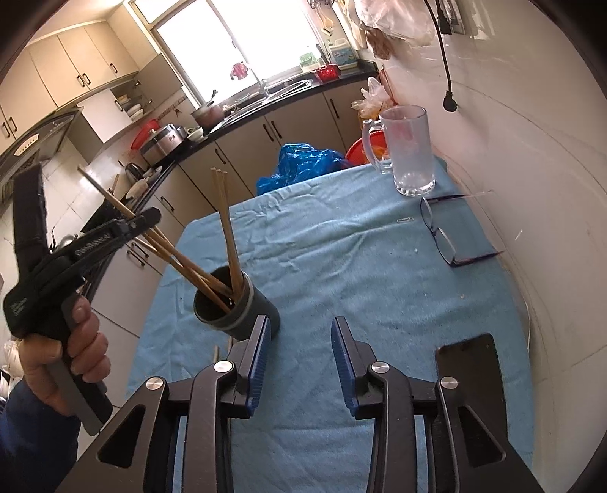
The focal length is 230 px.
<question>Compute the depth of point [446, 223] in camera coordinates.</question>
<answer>Around 12.1 in.</answer>
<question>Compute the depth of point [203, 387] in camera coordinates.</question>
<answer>Around 2.6 in.</answer>
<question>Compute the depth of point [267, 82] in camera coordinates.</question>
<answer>Around 55.8 in.</answer>
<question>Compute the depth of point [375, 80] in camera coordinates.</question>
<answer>Around 30.9 in.</answer>
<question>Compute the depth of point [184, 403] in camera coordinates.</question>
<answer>Around 2.4 in.</answer>
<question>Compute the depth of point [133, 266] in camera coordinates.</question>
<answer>Around 39.1 in.</answer>
